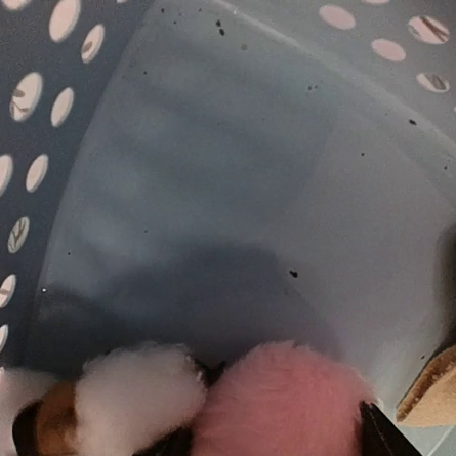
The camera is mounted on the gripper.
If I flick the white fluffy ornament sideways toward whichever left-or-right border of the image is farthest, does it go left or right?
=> right
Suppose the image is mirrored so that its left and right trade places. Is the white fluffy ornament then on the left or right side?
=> right
